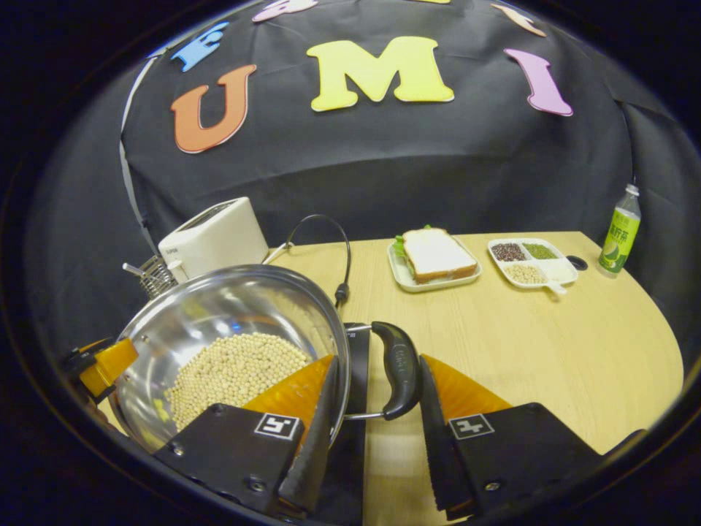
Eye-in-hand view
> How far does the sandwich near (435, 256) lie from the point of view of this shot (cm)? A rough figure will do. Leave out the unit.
37
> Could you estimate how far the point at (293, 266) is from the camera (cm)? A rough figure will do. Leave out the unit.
48
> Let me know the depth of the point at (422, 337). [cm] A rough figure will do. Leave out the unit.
28
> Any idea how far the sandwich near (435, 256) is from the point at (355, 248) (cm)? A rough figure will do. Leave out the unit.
19
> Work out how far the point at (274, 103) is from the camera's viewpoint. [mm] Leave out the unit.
458
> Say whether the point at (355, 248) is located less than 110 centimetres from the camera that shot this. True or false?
true
